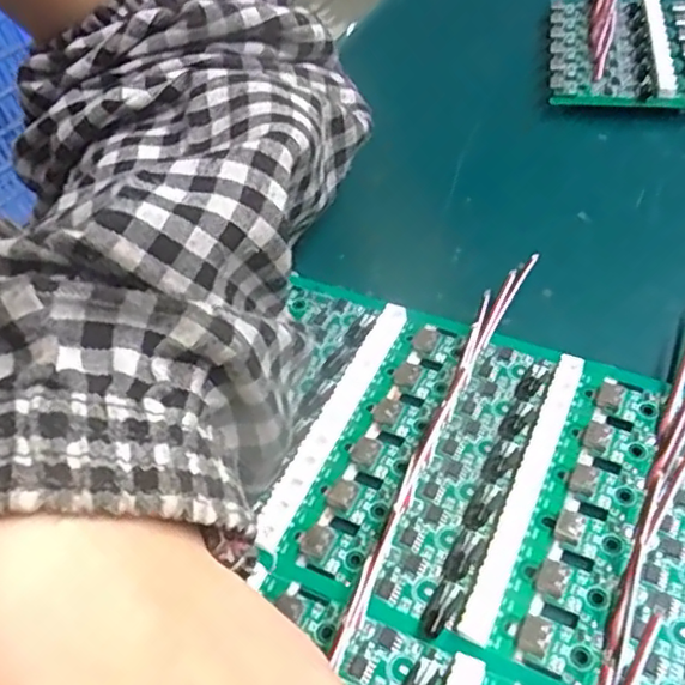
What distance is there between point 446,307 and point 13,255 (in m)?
0.150

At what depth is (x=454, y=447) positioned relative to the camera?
219 mm

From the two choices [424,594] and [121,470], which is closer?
[121,470]

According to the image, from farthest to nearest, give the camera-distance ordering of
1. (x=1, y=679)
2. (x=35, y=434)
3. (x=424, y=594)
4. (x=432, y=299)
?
(x=432, y=299), (x=424, y=594), (x=35, y=434), (x=1, y=679)

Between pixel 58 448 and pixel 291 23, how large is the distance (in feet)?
0.582

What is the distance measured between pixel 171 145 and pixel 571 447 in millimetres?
151

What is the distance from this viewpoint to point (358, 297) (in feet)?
0.869

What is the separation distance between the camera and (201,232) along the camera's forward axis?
0.549 feet

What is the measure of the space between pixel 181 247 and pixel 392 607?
10.9 centimetres

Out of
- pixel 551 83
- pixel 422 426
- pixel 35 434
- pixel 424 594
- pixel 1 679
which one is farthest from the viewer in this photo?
pixel 551 83

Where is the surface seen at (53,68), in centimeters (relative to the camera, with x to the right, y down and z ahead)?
(-9.7, -9.2, 24.0)

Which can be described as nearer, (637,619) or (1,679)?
(1,679)

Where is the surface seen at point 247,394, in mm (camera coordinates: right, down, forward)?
(-22, 12, 170)

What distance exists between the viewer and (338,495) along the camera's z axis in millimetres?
213

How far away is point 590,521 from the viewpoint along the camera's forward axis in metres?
0.197

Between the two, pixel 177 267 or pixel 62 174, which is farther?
pixel 62 174

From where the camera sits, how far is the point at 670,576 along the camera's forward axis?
0.187 m

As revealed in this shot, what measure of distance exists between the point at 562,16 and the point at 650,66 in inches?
2.67

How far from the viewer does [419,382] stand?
238 millimetres

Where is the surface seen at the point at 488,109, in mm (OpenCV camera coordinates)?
(75, -120, 361)

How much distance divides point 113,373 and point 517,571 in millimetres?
119

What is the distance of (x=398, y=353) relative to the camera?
0.246 meters

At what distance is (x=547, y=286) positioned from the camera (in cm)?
26.4
